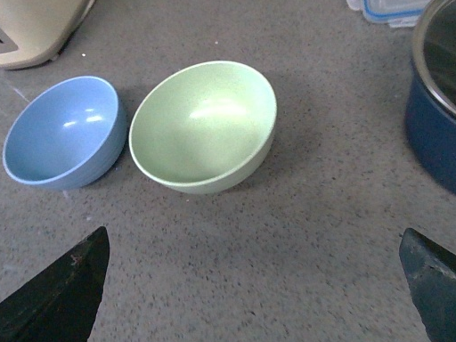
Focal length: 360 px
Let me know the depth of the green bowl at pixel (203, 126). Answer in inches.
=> 13.9 inches.
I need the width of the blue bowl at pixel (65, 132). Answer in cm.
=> 12.2 centimeters.
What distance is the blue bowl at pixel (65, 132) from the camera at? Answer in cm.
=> 40.3 centimeters.
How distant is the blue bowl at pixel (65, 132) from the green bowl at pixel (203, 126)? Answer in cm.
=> 16.6 centimeters.
